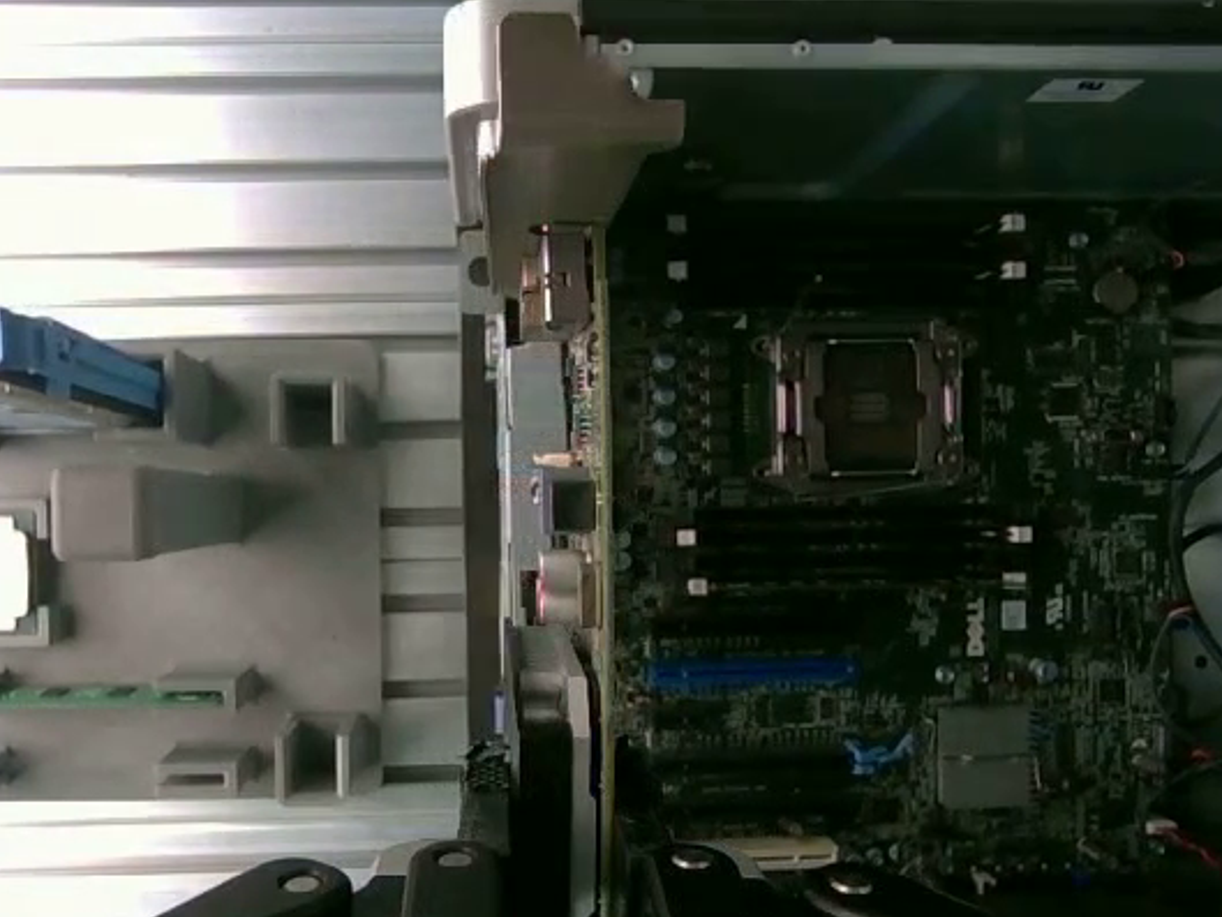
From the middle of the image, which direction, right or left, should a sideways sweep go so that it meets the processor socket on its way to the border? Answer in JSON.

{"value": "right"}

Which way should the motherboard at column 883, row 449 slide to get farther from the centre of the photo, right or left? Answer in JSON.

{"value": "right"}

